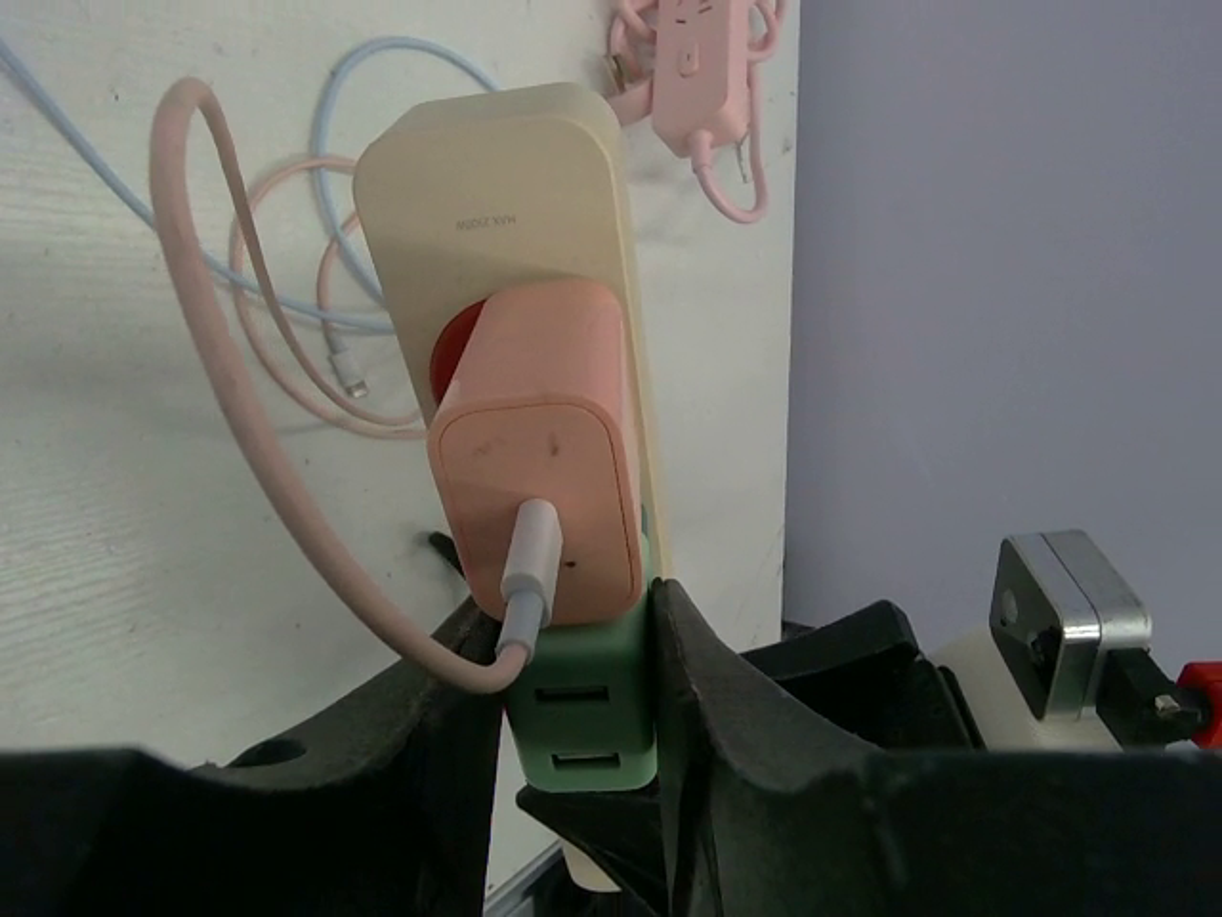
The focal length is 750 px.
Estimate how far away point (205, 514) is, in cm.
27.2
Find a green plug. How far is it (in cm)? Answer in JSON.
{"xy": [583, 736], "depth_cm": 12.5}
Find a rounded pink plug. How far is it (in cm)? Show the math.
Pixel: (535, 478)
Opposite edges: (431, 466), (625, 446)
Span in the image = sqrt((625 - 431)^2 + (466 - 446)^2) = 195 px
True span: about 2.6 cm
Distance = focal length * true span / span in the image = 750 * 2.6 / 195 = 10.0 cm
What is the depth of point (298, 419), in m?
0.296
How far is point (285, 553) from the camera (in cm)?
29.9
